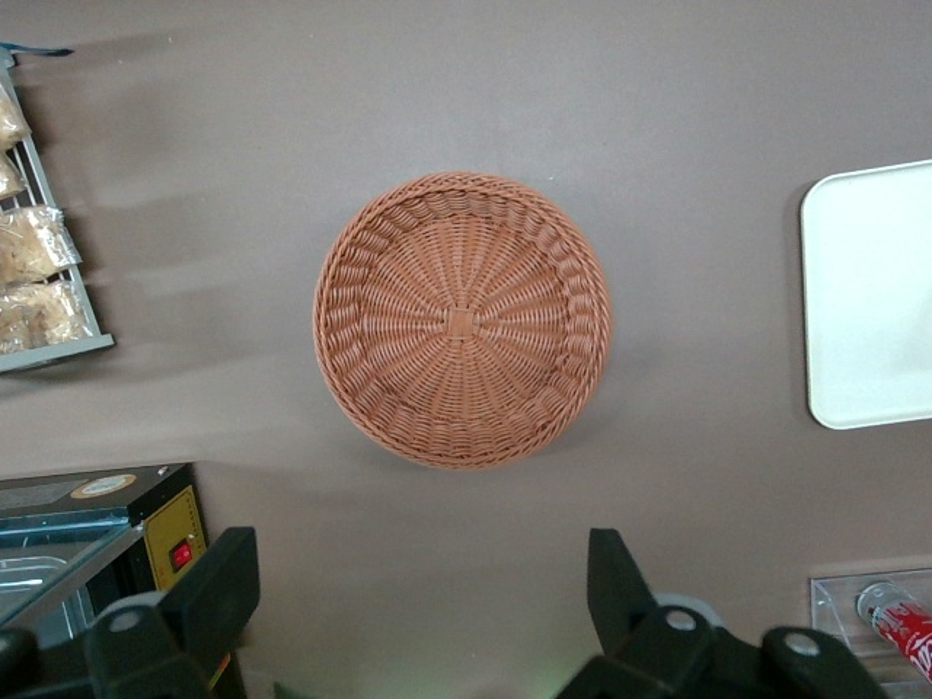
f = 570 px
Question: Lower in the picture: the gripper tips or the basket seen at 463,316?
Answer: the gripper tips

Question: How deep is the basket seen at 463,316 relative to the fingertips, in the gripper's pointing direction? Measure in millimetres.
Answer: 440 millimetres

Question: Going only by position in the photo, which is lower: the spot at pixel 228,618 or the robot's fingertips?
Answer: the spot at pixel 228,618

